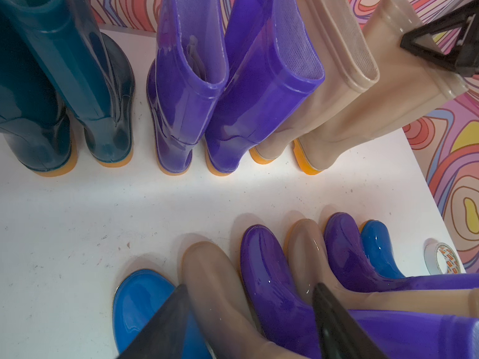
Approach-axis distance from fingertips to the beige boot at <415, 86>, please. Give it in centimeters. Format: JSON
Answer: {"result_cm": 23.8}
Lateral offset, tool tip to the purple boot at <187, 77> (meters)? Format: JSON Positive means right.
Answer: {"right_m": -0.042}
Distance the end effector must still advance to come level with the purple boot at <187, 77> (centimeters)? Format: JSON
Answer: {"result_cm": 9.3}
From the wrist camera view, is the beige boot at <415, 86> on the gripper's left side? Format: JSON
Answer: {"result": false}
